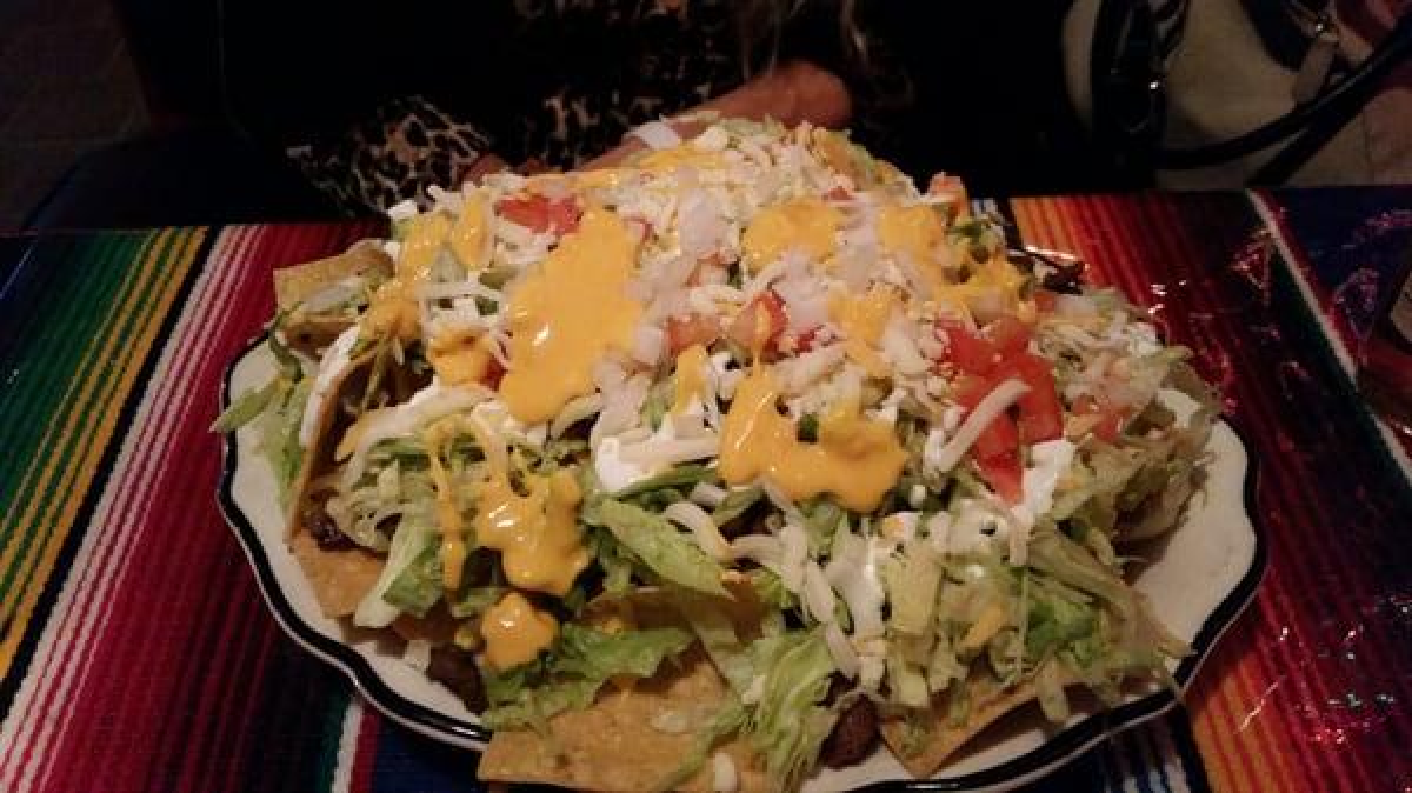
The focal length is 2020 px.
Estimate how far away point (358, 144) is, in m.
0.865
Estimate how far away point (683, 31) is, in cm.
88.3
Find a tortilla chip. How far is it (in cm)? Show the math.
Position in the image: (316, 561)
Edges: (332, 615), (349, 365)
Size in the image = sqrt((349 - 332)^2 + (615 - 365)^2) = 251 px
Actual size: about 7.3 cm
Depth = focal length * actual size / size in the image = 2020 * 7.3 / 251 = 58.7 cm
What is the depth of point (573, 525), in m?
0.559
